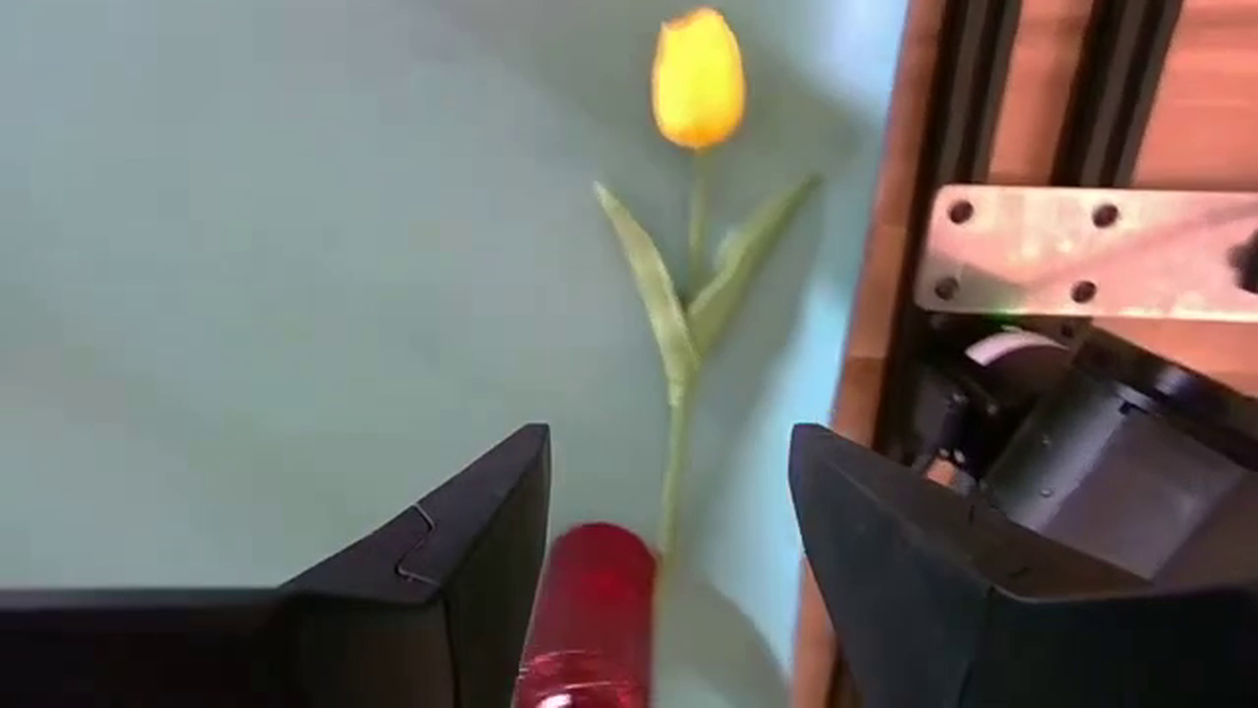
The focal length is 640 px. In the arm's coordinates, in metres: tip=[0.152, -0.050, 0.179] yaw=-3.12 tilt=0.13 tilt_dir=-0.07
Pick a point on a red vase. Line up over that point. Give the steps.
Red vase: at (586, 651)
Spot straight below the gripper: (705, 250)
Offset right in the picture ~ -0.040 m
Offset up in the picture ~ -0.152 m
Picture right, in the arm's axes = (cos(yaw), sin(yaw)) = (cos(-3.12), sin(-3.12)) = (-1.000, -0.022)
Picture up, in the arm's axes = (-sin(yaw), cos(yaw)) = (0.022, -1.000)
Move = offset right * picture right + offset up * picture up = -0.040 * (-1.000, -0.022) + (-0.152) * (0.022, -1.000) = (0.037, 0.153) m
Target = tip + move = (0.152, -0.050) + (0.037, 0.153) = (0.189, 0.103) m
Length of the move = sqrt(0.037**2 + 0.153**2) = 0.157 m
Lined up to begin with (within 0.02 m)? 0.157 >= 0.02, so no
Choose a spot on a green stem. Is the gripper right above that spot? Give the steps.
Green stem: at (696, 282)
Spot straight below the gripper: (705, 250)
Offset right in the picture ~ -0.003 m
Offset up in the picture ~ -0.014 m
Picture right, in the arm's axes = (cos(yaw), sin(yaw)) = (cos(-3.12), sin(-3.12)) = (-1.000, -0.022)
Picture up, in the arm's axes = (-sin(yaw), cos(yaw)) = (0.022, -1.000)
Move = offset right * picture right + offset up * picture up = -0.003 * (-1.000, -0.022) + (-0.014) * (0.022, -1.000) = (0.003, 0.014) m
Target = tip + move = (0.152, -0.050) + (0.003, 0.014) = (0.155, -0.036) m
Length of the move = sqrt(0.003**2 + 0.014**2) = 0.014 m
Lined up (within 0.02 m)? 0.014 < 0.02, so yes
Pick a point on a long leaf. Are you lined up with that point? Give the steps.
Long leaf: at (657, 292)
Spot straight below the gripper: (705, 250)
Offset right in the picture ~ -0.020 m
Offset up in the picture ~ -0.018 m
Picture right, in the arm's axes = (cos(yaw), sin(yaw)) = (cos(-3.12), sin(-3.12)) = (-1.000, -0.022)
Picture up, in the arm's axes = (-sin(yaw), cos(yaw)) = (0.022, -1.000)
Move = offset right * picture right + offset up * picture up = -0.020 * (-1.000, -0.022) + (-0.018) * (0.022, -1.000) = (0.020, 0.018) m
Target = tip + move = (0.152, -0.050) + (0.020, 0.018) = (0.172, -0.032) m
Length of the move = sqrt(0.020**2 + 0.018**2) = 0.027 m
Lined up (within 0.02 m)? 0.027 >= 0.02, so no
